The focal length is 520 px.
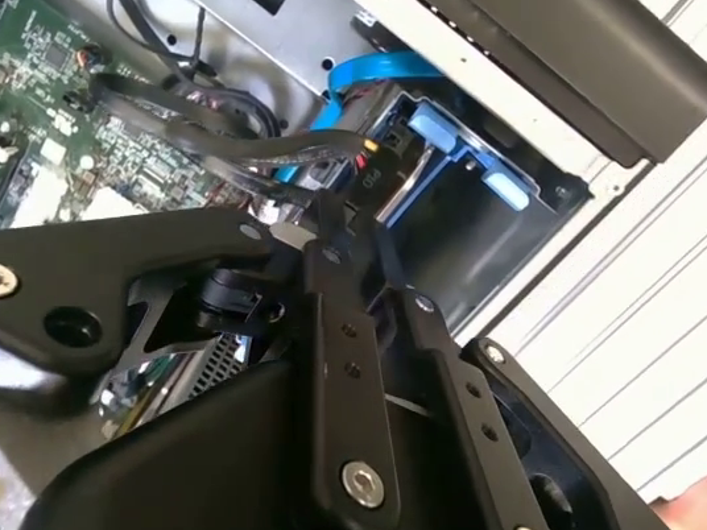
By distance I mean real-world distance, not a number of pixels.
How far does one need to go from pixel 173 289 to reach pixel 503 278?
12.5 centimetres

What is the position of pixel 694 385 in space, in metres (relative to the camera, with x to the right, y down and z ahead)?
(0.237, 0.084, 0.373)

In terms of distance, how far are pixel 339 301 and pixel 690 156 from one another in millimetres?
301

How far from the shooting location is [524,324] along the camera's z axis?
36.7cm

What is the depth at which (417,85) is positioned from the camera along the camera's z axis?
0.17 meters

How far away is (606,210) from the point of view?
16.5 centimetres

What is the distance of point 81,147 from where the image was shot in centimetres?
31.5

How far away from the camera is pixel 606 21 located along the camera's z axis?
0.482 ft

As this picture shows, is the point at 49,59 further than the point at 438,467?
Yes

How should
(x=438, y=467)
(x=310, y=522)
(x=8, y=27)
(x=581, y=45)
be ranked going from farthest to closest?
(x=8, y=27)
(x=581, y=45)
(x=438, y=467)
(x=310, y=522)

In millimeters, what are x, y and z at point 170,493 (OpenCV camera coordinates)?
(-22, 27, 61)

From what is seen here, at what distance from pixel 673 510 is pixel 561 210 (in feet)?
1.70

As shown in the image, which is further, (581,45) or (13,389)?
(581,45)

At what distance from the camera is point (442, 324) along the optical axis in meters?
0.12

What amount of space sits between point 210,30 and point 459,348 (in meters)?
0.26

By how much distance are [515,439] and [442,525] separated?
0.04m

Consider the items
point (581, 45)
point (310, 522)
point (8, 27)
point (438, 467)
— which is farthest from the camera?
point (8, 27)

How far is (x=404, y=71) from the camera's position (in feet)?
0.53

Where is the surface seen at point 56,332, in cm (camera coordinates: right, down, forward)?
(-4.0, 0.9, 6.9)

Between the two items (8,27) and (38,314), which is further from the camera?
(8,27)

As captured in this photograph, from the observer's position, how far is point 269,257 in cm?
11.1

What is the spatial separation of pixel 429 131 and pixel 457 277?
77mm

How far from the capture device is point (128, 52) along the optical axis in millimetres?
300
